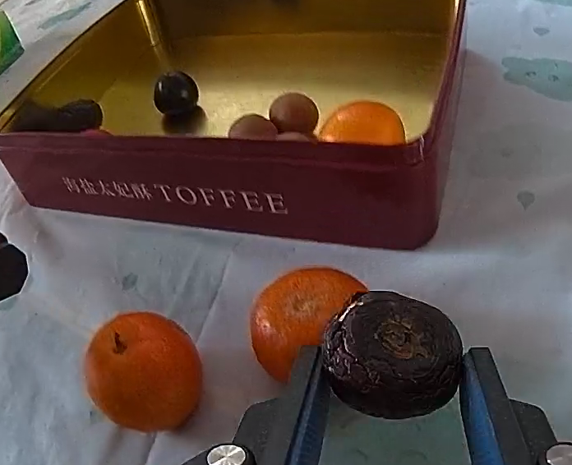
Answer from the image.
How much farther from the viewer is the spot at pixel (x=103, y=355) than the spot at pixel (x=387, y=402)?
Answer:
0.050 metres behind.
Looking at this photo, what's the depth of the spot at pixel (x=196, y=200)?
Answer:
I'd say 0.211 metres.
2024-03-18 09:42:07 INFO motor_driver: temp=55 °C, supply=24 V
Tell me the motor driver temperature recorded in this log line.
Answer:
The recorded motor driver temperature is 55 °C.
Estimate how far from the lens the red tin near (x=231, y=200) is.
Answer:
Approximately 0.203 metres.
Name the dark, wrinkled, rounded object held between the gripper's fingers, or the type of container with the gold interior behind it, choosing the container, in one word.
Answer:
Tin
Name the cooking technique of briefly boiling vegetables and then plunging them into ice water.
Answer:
Blanching
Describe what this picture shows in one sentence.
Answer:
A gripper holds a dark, wrinkled, rounded object above a pale cloth with two orange fruits on it, in front of a dark red toffee tin holding an orange fruit and several small round items.
